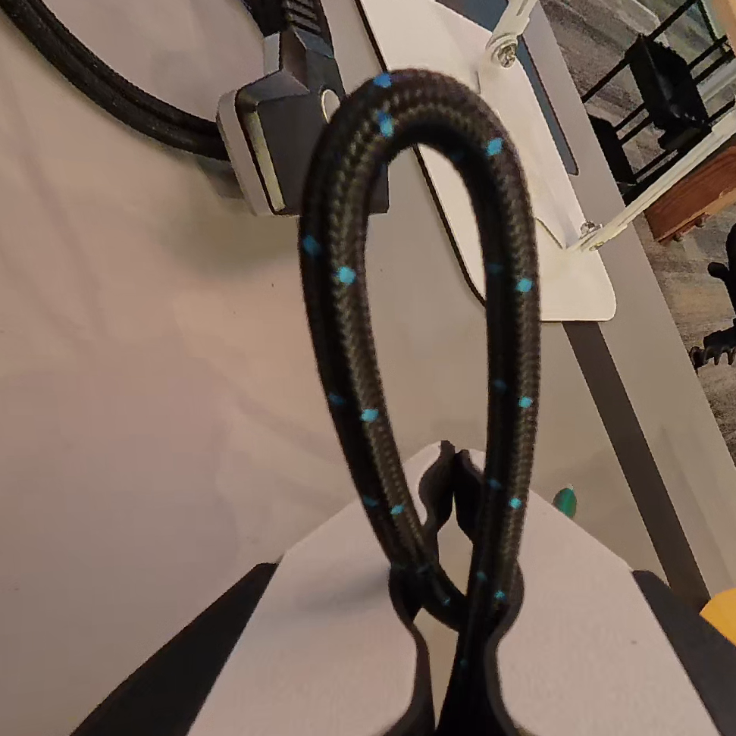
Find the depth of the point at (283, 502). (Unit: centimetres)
approx. 22.7 centimetres
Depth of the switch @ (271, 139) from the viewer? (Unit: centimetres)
approx. 24.9 centimetres
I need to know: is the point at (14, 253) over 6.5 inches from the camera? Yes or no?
yes
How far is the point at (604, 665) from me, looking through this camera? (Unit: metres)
approx. 0.068 metres
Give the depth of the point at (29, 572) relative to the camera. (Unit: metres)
approx. 0.174 metres
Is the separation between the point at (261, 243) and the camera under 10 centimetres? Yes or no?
no
